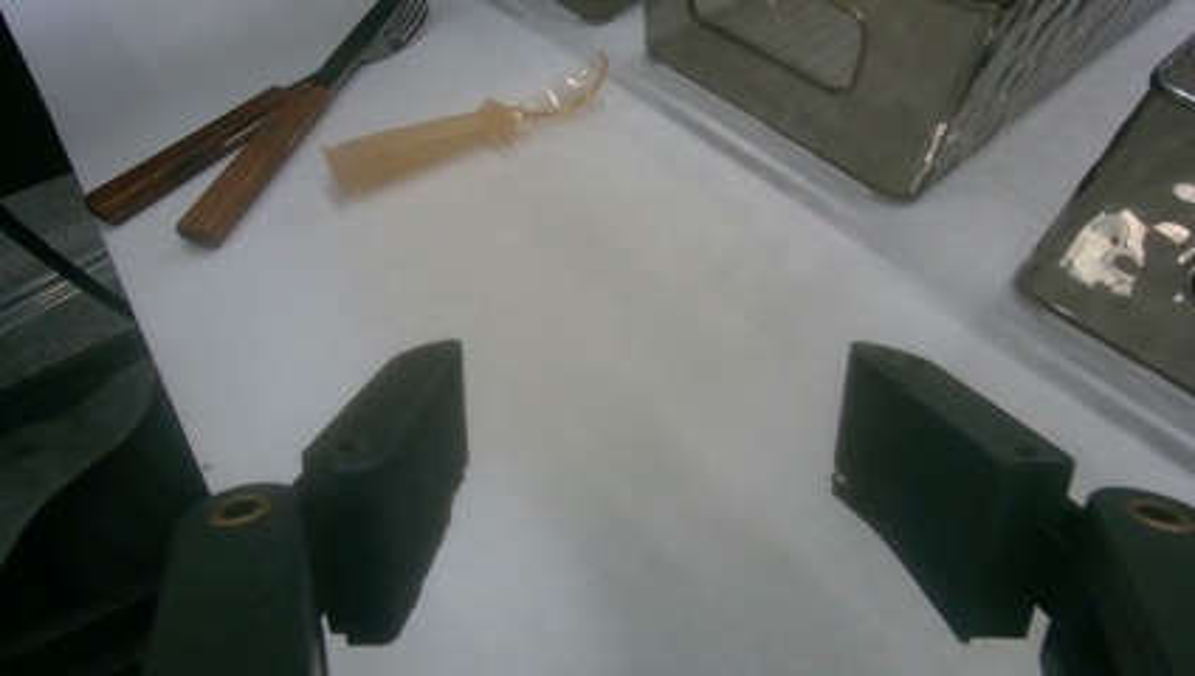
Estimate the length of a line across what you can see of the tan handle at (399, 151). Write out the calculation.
Actual size ~ 8.1 cm
Endpoints: (333, 173), (515, 113)
Size in pixels = sqrt((515 - 333)**2 + (173 - 113)**2) = 192 px
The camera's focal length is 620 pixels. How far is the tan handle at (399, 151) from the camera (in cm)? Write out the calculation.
Distance = focal length * actual size / size in pixels = 620 * 8.1 / 192 = 26.2 cm
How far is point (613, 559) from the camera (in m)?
0.167
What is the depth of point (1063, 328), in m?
0.197
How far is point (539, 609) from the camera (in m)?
0.161
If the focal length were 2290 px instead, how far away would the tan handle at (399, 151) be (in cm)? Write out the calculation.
Distance = focal length * actual size / size in pixels = 2290 * 8.1 / 192 = 96.6 cm
